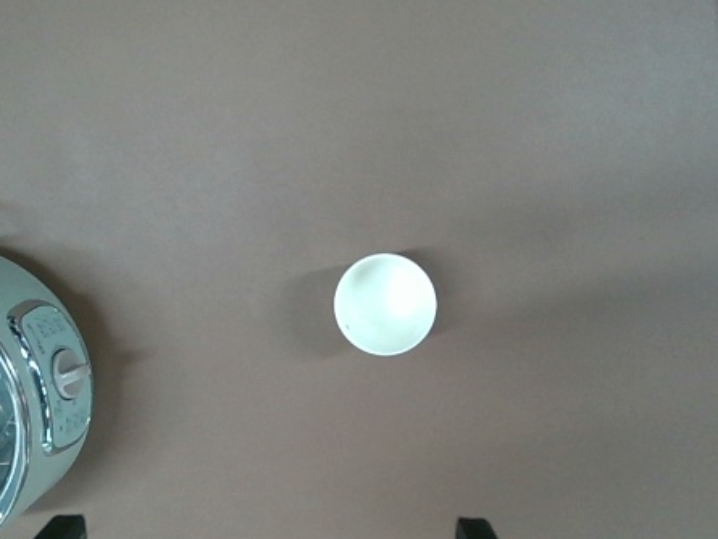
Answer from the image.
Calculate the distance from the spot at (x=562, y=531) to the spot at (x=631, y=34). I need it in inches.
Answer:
~17.2 inches
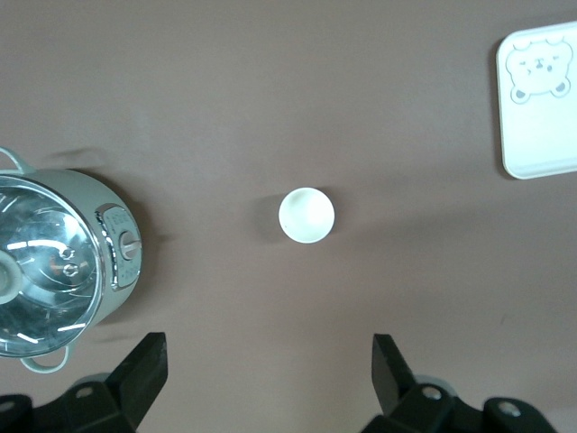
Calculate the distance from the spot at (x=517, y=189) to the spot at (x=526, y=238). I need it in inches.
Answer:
~3.3 inches
